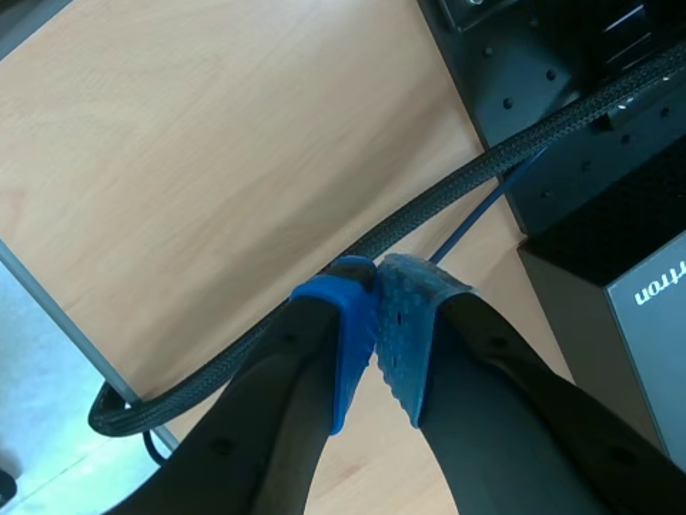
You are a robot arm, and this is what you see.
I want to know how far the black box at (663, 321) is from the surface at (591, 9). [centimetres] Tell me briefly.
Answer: Estimated: 17.2 cm.
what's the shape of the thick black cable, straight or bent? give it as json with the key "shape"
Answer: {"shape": "bent"}
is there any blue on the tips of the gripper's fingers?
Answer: yes, the gripper's fingertips have blue on them.
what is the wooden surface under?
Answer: the wooden surface is under the thick black braided cable.
